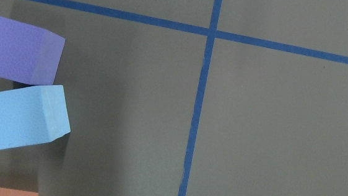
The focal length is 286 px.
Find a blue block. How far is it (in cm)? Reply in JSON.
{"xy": [31, 117], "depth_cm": 29.7}
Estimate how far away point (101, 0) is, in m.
0.361
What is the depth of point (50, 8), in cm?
35.4
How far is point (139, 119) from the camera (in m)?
0.370
